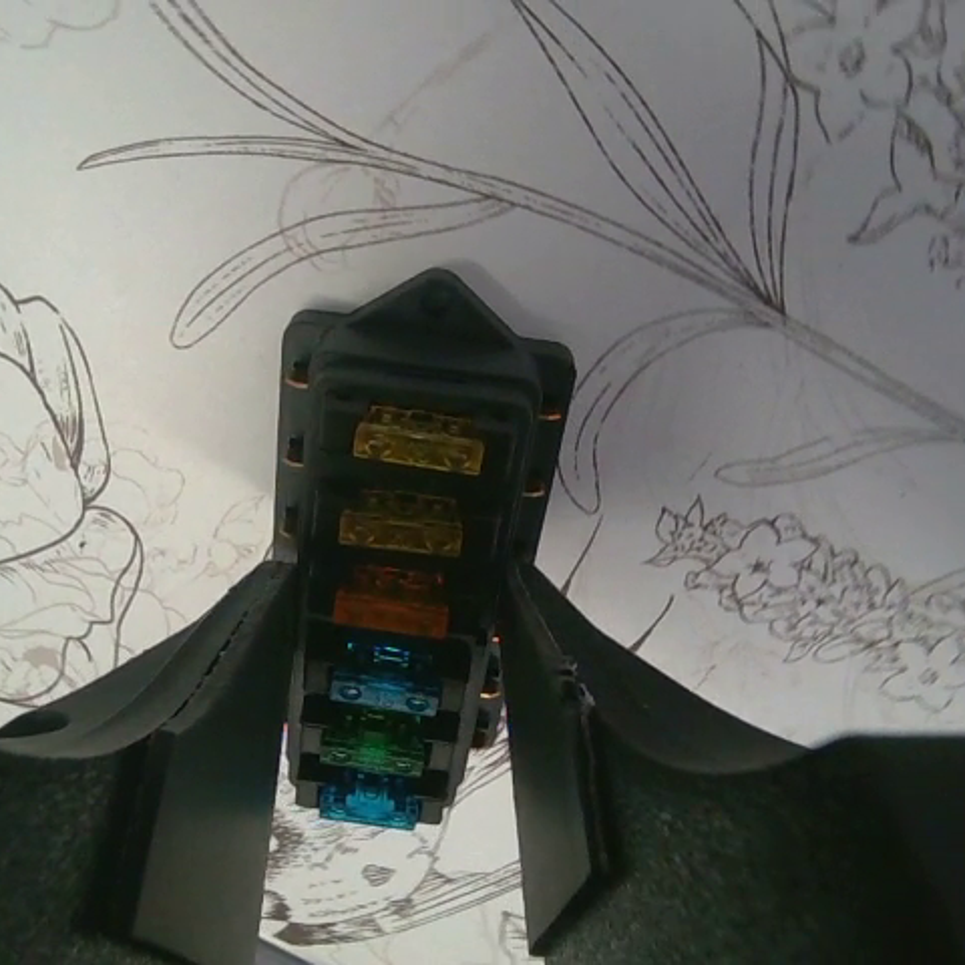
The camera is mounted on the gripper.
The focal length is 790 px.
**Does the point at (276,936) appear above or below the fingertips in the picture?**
Below

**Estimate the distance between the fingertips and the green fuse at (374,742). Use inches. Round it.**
1 inch

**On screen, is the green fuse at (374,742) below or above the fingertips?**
Below

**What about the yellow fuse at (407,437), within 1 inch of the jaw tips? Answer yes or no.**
No

